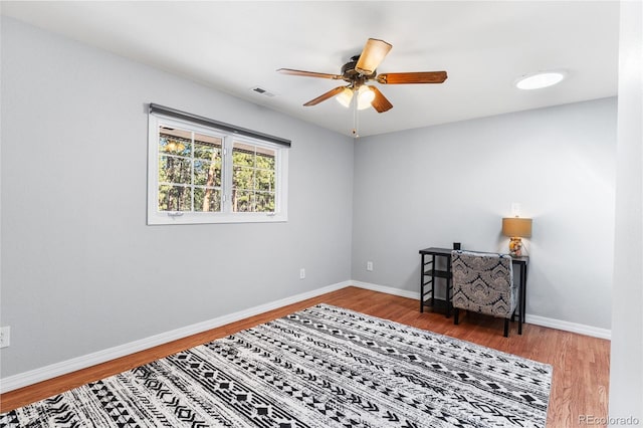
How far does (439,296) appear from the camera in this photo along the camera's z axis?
411cm

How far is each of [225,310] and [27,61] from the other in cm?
254

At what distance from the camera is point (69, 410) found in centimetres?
179

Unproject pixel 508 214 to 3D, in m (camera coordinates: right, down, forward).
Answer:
(2.22, 0.01, 3.61)

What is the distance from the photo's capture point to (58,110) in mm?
2164

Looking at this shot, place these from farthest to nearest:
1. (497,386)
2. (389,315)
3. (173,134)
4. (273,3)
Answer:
1. (389,315)
2. (173,134)
3. (497,386)
4. (273,3)

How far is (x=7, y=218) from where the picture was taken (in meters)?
1.97

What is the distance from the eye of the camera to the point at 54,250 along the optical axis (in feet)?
7.06

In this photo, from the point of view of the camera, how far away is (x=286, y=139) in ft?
12.7

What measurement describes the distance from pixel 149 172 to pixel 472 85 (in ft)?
9.93

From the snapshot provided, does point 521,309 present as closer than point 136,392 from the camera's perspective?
No

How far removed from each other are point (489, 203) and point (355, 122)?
1.98 meters

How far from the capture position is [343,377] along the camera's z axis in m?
2.21

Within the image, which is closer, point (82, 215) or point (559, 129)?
point (82, 215)

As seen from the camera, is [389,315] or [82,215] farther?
[389,315]

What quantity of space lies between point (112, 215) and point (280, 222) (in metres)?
1.81

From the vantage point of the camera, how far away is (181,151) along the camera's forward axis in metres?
2.92

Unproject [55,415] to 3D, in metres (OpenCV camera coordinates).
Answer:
(-1.52, 1.16, 1.75)

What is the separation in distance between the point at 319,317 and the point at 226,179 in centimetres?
183

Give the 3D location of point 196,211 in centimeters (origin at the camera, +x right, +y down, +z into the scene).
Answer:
(-124, -2, 303)

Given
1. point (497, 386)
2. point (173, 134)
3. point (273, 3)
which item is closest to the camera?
point (273, 3)

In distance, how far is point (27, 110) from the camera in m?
2.04

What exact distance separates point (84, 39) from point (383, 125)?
3243 millimetres
